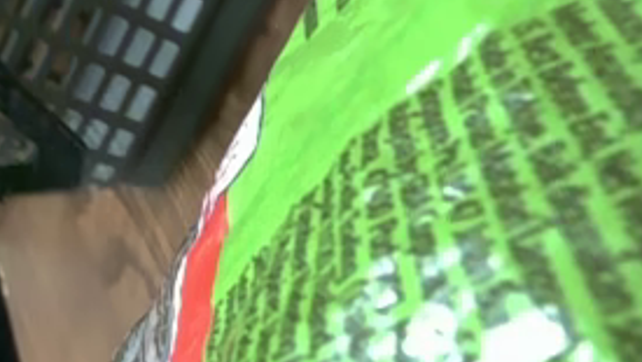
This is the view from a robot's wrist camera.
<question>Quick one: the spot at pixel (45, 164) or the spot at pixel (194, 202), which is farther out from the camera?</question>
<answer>the spot at pixel (194, 202)</answer>
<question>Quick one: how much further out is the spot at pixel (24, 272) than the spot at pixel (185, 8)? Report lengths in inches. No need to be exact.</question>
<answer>approx. 10 in</answer>
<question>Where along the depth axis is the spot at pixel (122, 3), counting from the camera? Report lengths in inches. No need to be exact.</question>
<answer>approx. 19 in</answer>
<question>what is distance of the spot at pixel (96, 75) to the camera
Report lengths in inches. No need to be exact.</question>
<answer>approx. 20 in</answer>
